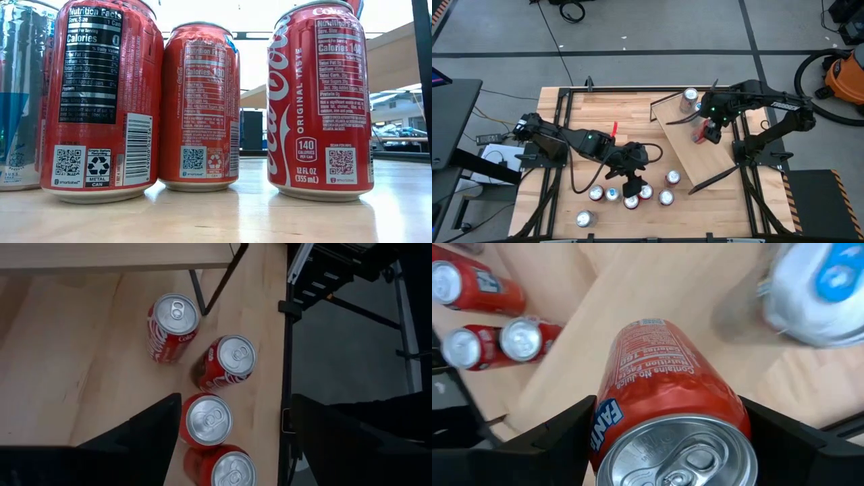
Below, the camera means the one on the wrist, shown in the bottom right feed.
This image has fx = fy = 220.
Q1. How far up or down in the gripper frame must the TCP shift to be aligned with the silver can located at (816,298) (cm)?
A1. up 5 cm

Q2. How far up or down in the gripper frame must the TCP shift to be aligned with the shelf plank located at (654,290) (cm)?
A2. up 5 cm

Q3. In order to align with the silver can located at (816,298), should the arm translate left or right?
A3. right

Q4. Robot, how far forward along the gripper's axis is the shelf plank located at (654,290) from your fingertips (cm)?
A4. 14 cm

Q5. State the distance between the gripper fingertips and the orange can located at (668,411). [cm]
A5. 4 cm

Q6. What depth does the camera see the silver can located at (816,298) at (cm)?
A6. 8 cm

